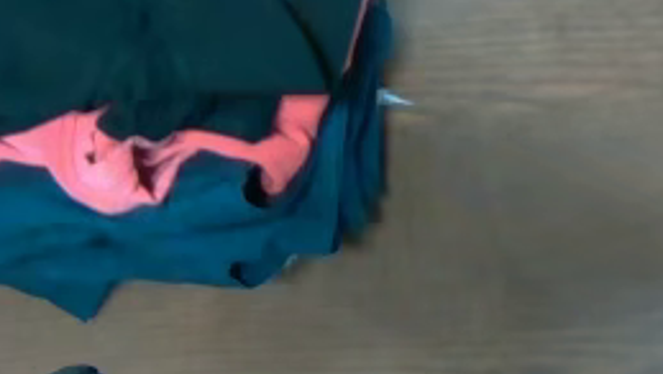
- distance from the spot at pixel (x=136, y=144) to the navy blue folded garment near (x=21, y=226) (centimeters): 8.0
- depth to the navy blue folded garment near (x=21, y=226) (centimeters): 48.2
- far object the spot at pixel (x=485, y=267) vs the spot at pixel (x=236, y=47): spot at pixel (x=485, y=267)
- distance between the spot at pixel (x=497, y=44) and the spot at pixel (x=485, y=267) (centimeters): 17.7
